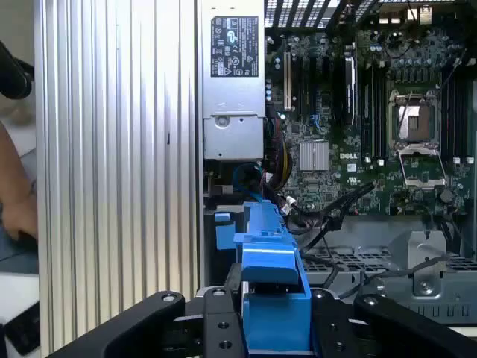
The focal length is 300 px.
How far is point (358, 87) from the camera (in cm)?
43.9
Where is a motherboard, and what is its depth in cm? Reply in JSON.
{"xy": [405, 142], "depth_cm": 44.7}
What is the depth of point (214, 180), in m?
0.374
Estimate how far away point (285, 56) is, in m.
0.435
